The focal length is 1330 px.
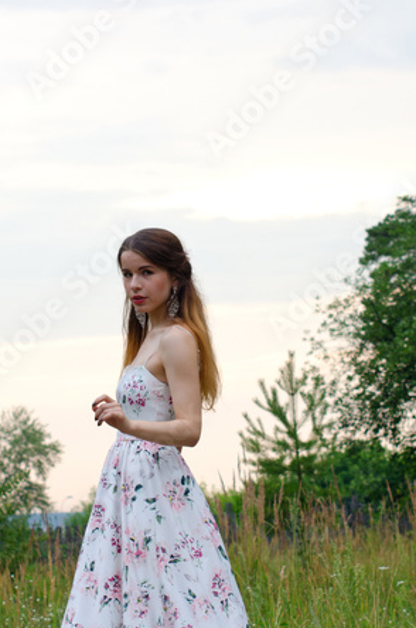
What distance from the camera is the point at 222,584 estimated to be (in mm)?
4772

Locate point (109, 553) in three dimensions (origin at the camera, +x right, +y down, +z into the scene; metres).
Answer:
(-0.35, 0.86, 4.76)

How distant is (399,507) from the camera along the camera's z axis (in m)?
9.94

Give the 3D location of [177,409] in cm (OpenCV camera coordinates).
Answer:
(-11, 34, 472)

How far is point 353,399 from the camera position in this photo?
1442 inches

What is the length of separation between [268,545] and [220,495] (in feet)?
2.42

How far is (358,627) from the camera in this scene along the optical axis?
7.76 m

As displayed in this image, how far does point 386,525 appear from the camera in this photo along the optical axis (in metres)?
9.55

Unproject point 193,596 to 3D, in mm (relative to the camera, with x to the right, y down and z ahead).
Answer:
(-53, 997, 4684)

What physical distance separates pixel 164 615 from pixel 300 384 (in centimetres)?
1064

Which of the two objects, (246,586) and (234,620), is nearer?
(234,620)

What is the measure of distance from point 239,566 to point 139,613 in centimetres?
398

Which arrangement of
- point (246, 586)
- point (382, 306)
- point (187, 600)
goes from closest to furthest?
point (187, 600) < point (246, 586) < point (382, 306)

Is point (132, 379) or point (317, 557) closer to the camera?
point (132, 379)

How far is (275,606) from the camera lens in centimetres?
809

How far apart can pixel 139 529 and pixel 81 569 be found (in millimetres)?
285

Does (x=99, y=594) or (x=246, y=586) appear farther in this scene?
(x=246, y=586)

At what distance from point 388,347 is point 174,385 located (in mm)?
30642

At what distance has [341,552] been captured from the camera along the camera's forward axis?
8848mm

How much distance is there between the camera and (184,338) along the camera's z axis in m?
4.81

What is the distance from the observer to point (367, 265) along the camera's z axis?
125 feet

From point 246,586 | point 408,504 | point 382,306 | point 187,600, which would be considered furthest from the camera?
point 382,306

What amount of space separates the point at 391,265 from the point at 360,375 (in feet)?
10.2
